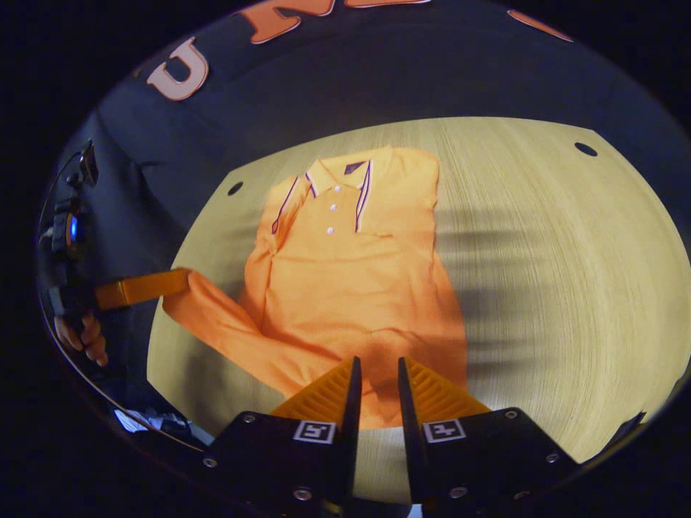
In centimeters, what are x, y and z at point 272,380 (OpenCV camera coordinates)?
(-8.0, 13.9, 19.9)

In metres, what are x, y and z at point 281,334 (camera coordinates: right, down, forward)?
(-0.073, 0.095, 0.239)

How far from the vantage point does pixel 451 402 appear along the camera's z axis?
7.9 cm

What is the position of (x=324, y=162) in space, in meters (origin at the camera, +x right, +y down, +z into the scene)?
(-0.044, -0.207, 0.406)

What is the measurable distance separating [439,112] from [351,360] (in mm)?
538

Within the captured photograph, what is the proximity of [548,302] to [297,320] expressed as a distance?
0.26 m

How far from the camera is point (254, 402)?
206 mm

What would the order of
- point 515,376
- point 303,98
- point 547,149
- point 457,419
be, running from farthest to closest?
point 303,98 → point 547,149 → point 515,376 → point 457,419

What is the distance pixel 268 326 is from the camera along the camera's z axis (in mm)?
251

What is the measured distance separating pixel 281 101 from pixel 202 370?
24.31 inches

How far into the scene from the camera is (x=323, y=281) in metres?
0.26

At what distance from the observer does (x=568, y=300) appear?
0.14 metres

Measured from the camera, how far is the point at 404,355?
7.17 inches

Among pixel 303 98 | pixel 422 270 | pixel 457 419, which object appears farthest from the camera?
pixel 303 98

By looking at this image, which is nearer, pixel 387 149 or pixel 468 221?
pixel 468 221

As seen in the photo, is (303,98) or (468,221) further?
(303,98)

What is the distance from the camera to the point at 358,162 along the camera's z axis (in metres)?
0.37

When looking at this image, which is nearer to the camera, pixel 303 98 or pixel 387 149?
pixel 387 149

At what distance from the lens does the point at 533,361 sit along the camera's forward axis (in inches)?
5.23

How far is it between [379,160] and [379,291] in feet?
0.78

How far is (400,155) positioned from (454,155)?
0.313 feet

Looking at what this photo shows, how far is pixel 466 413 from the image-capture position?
0.223 feet

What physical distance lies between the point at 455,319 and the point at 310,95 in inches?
21.45
